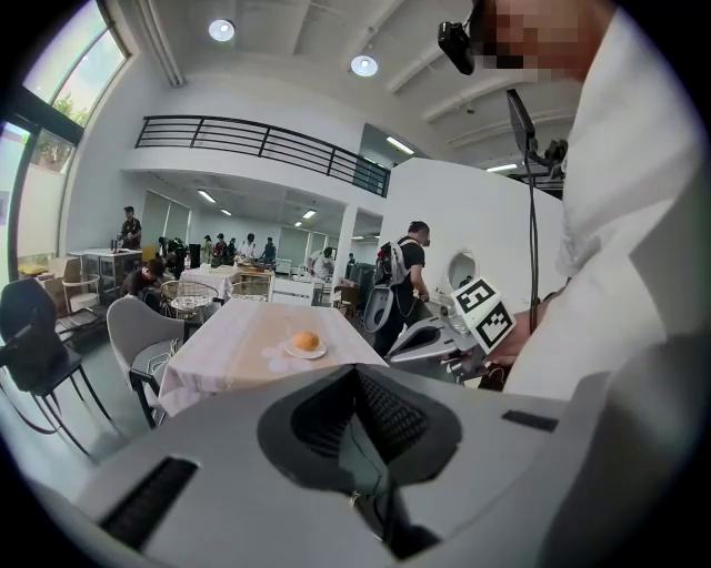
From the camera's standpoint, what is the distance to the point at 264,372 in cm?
41.3

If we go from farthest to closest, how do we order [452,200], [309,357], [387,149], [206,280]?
1. [387,149]
2. [452,200]
3. [206,280]
4. [309,357]

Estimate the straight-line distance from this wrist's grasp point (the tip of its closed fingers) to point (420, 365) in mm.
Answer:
162

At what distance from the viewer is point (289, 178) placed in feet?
9.507

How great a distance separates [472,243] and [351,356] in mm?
2468

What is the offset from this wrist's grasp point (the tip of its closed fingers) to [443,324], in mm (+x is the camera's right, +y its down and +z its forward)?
(135, 14, 141)

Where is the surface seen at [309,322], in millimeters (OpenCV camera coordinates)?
(-242, 204, 846)

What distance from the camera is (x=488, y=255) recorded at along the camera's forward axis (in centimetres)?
192.8

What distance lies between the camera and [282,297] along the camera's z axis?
4.357 ft

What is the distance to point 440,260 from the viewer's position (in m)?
2.580

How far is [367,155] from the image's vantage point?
470.6 cm

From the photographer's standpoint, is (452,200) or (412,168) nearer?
(452,200)

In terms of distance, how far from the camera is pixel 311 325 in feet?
2.655

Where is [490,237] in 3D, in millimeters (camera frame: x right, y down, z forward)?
(1864, -632, 1913)

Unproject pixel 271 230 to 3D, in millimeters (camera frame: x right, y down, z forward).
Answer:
(-3411, -2169, 6221)

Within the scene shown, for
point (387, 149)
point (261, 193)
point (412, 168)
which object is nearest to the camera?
point (412, 168)

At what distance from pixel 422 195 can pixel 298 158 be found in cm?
266.6

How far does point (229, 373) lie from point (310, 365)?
0.243 meters

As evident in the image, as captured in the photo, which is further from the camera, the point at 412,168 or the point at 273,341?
the point at 412,168

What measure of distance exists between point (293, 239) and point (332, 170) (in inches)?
144.50

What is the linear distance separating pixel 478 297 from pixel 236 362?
0.609 m

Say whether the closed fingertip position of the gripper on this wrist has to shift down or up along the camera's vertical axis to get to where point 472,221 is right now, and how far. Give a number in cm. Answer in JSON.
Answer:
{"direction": "up", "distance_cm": 99.3}

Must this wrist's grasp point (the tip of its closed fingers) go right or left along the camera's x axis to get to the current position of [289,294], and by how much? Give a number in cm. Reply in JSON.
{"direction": "left", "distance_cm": 56.1}

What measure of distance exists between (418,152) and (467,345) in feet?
20.991

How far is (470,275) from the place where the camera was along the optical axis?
211.4 centimetres

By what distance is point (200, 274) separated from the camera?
1.596 m

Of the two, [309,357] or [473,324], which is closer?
[473,324]
